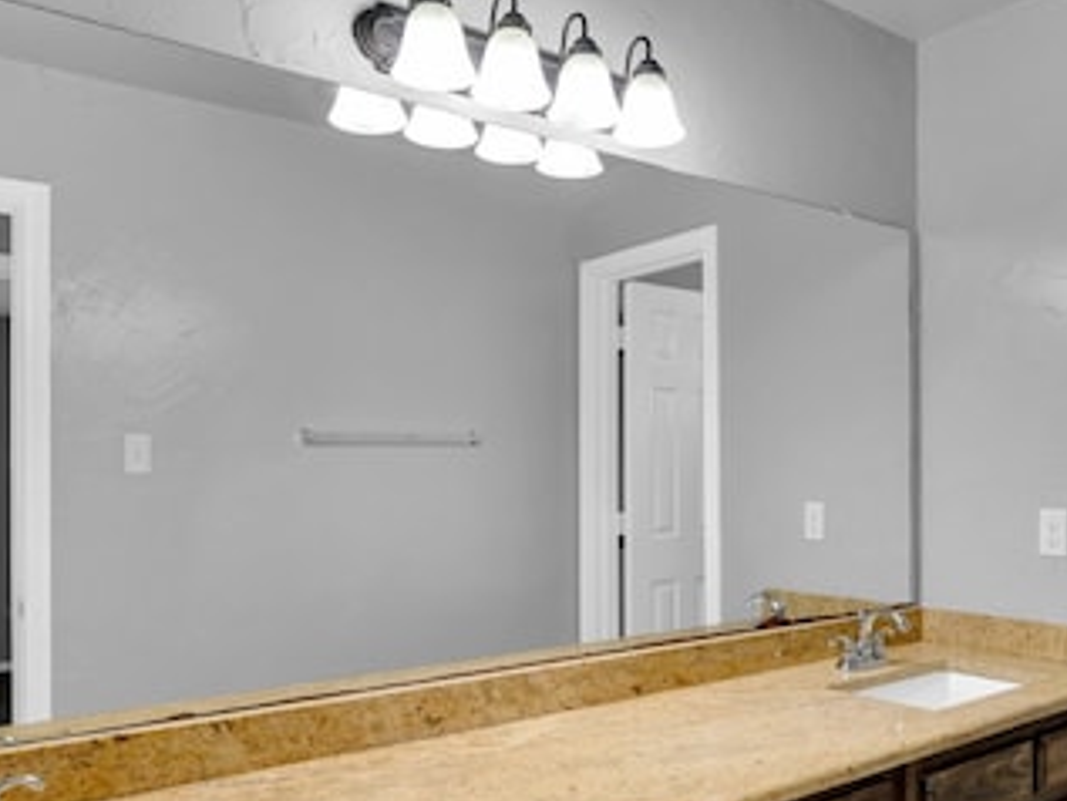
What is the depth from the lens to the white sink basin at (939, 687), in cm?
244.9
